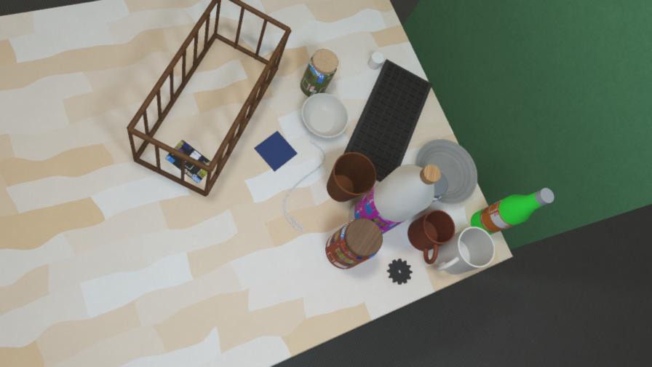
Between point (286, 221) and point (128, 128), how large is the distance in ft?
1.19

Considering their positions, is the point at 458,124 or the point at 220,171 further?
the point at 458,124

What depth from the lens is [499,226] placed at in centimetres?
111.0

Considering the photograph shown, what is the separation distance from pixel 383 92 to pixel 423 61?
65.9 centimetres

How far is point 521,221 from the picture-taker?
106.0cm

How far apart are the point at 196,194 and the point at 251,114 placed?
0.21 m

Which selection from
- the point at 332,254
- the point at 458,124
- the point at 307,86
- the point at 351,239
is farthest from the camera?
the point at 458,124

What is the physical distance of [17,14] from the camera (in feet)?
3.47

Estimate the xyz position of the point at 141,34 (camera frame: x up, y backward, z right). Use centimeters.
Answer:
(32.3, -111.7, -40.0)

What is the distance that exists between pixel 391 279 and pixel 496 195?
0.73 metres

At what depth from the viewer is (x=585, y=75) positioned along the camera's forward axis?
1.24m

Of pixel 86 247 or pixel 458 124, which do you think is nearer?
pixel 86 247

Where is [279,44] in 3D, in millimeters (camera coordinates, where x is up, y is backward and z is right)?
(274, -1017, -93)

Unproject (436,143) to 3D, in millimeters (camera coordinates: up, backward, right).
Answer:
(95, -1213, 260)

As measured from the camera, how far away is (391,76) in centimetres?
123.9

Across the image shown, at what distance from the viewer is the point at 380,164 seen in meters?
1.16

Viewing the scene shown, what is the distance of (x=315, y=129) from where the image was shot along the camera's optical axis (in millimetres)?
1153

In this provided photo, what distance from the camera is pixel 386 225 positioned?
995 mm

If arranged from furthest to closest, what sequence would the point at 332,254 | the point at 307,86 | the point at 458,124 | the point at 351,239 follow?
the point at 458,124
the point at 307,86
the point at 332,254
the point at 351,239

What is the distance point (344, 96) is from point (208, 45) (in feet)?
1.07

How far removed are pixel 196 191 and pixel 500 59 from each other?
95.5cm

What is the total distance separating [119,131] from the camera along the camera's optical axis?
103.9 centimetres
